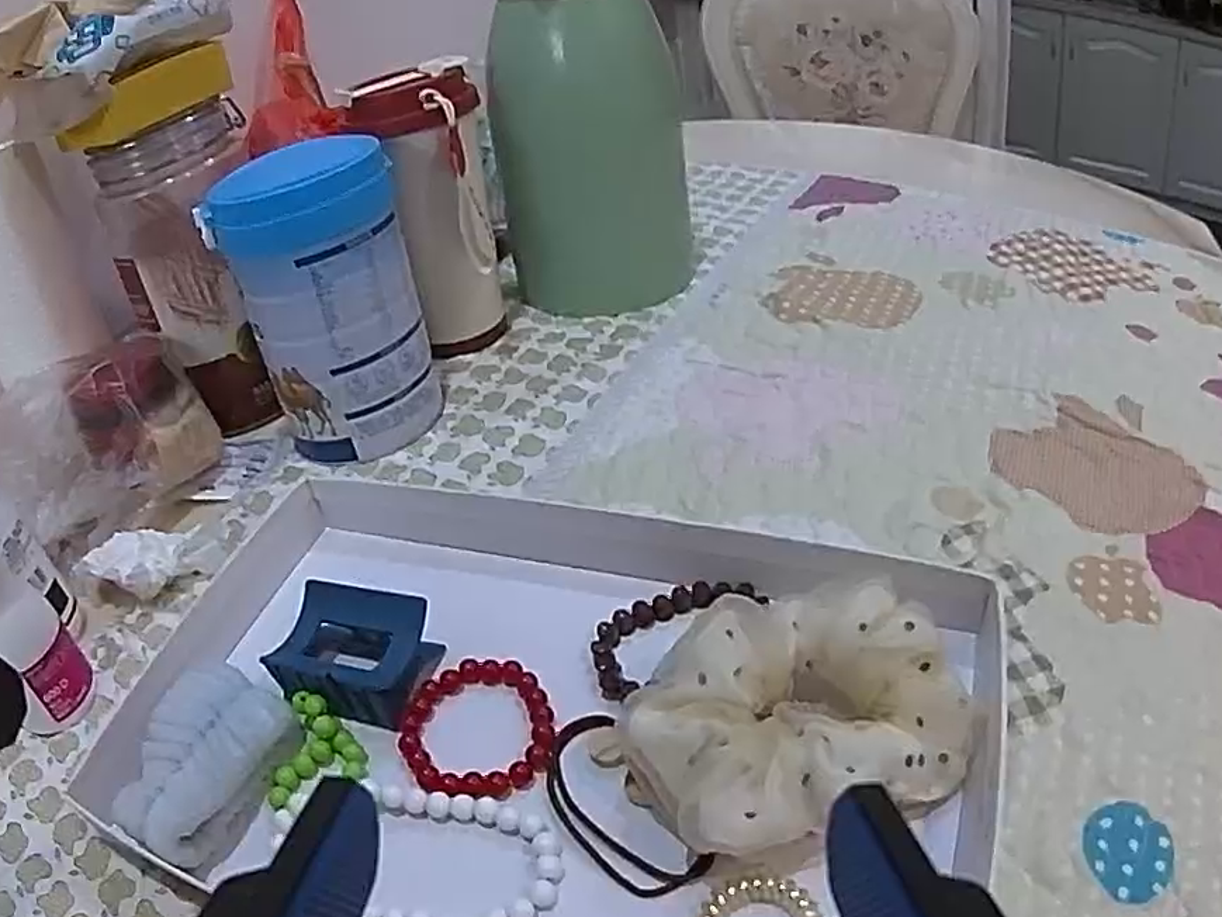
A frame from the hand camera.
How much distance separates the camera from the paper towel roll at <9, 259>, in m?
Approx. 0.416 m
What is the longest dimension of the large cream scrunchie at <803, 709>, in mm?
Approx. 136 mm
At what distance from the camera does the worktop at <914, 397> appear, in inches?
Approx. 18.4 in
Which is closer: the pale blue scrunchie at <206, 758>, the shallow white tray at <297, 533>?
The pale blue scrunchie
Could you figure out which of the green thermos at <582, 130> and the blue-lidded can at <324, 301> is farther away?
The green thermos
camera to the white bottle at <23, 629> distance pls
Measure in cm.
Approx. 33.5 cm
